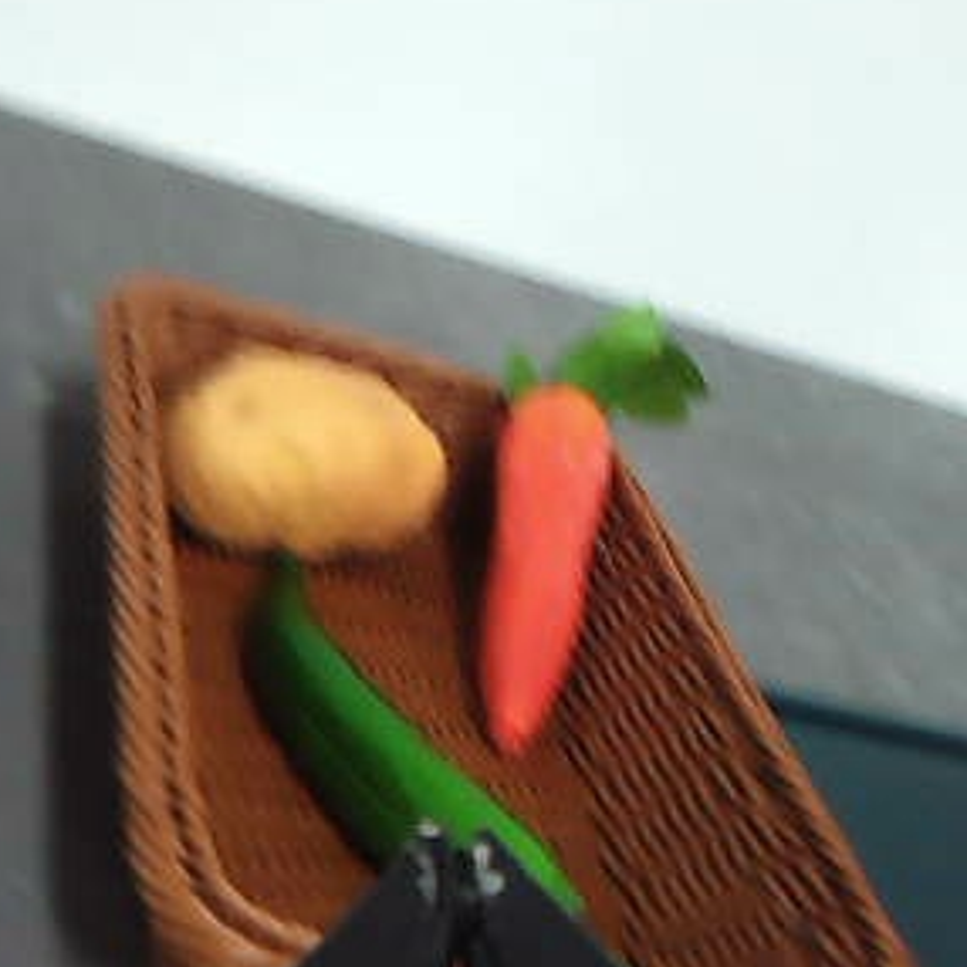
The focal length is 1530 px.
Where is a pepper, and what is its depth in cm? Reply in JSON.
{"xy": [356, 735], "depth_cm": 39.7}
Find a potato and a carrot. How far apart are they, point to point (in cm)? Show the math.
Potato: pixel (305, 454), depth ≈ 46.5 cm
Carrot: pixel (535, 549), depth ≈ 49.0 cm
Offset in the image plane ≈ 7.6 cm
Depth offset = 49.0 - 46.5 = 2.5 cm
Distance = √(offset in the image plane² + depth offset²) = √(7.6² + 2.5²) = 8.0 cm
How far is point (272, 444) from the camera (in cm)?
46.1
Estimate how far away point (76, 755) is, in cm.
39.9
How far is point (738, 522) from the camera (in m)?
0.709
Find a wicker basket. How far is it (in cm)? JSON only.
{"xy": [167, 742], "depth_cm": 32.4}
